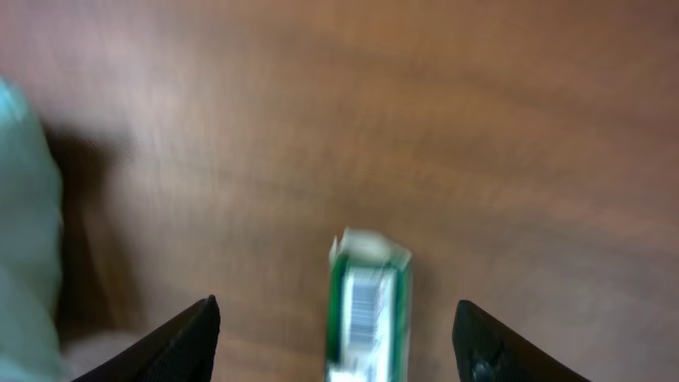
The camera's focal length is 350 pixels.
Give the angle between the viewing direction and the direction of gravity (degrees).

5

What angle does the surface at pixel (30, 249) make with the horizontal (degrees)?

70

